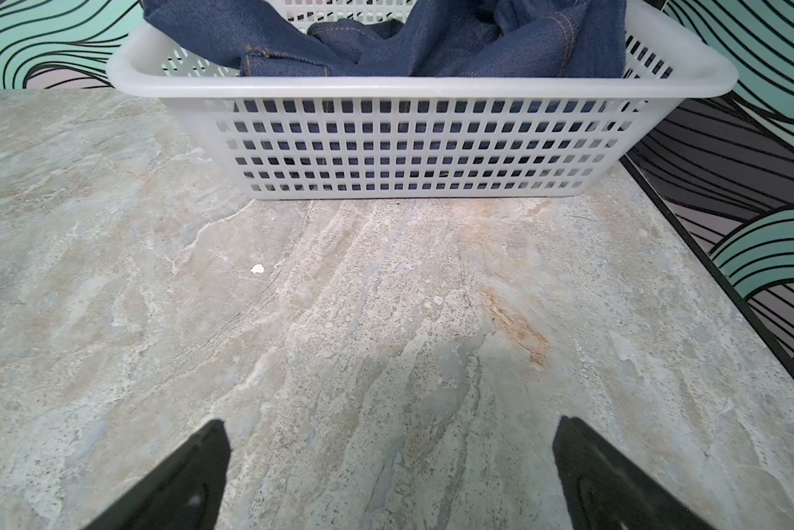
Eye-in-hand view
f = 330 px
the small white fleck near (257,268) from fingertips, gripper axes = left 8.8 centimeters, down 2.1 centimeters, forward 12.9 centimeters
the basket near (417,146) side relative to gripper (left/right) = right
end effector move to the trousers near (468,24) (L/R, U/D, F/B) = right 6.8 centimeters, up 12.3 centimeters, forward 27.6 centimeters
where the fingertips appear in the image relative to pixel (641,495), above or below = above
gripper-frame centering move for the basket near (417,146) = right 1.9 centimeters, up 4.8 centimeters
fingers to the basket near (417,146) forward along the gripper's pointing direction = 15.5 centimeters
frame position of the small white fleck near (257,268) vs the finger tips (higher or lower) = higher
